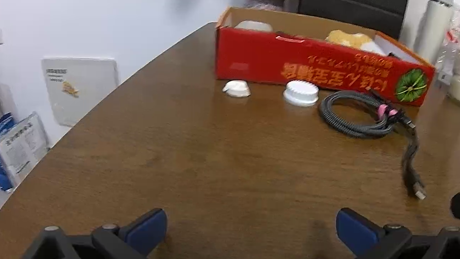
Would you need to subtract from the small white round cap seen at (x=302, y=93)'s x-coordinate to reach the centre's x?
yes
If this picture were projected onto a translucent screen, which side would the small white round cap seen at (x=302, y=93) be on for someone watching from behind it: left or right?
left
